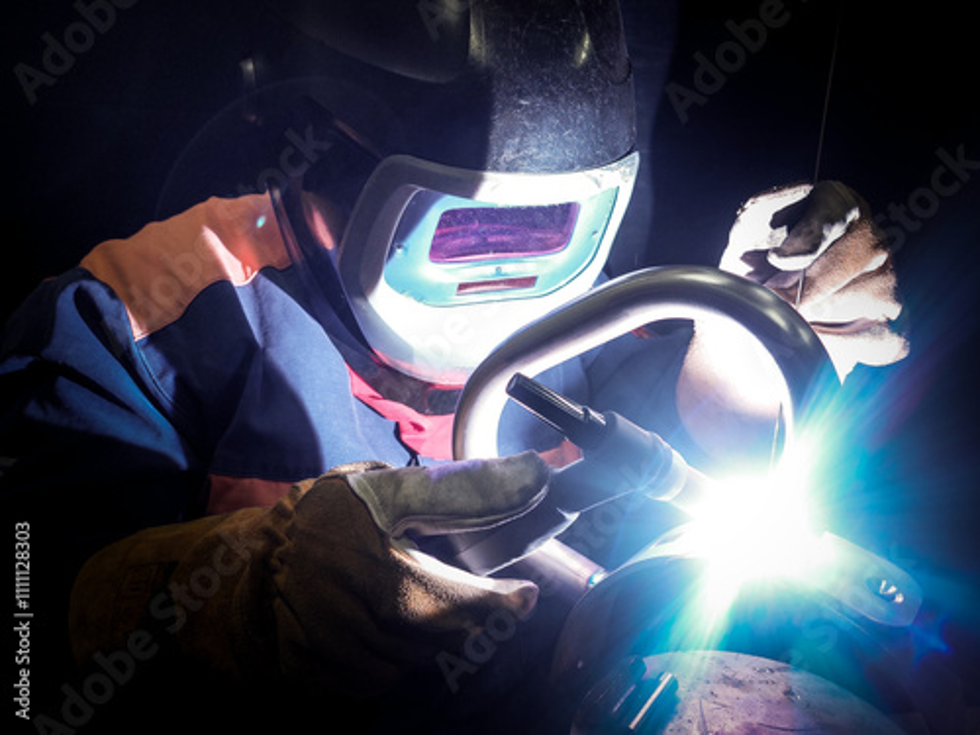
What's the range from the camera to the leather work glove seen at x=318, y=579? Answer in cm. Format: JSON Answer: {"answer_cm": 53.0}
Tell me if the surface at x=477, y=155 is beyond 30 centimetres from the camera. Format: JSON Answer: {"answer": true}
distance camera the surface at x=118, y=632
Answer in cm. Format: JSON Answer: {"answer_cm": 56.1}
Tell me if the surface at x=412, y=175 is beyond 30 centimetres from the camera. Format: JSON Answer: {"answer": true}
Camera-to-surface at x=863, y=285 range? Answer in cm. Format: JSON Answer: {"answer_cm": 71.3}
